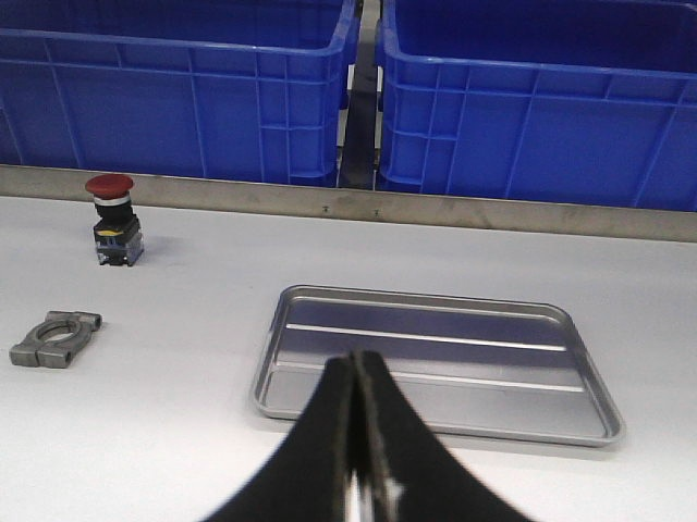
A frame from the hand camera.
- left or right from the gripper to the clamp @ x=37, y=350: left
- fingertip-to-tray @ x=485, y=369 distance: 282 millimeters
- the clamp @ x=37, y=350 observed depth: 356 millimeters
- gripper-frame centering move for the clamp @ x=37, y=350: left 206 millimeters, then down 117 millimeters
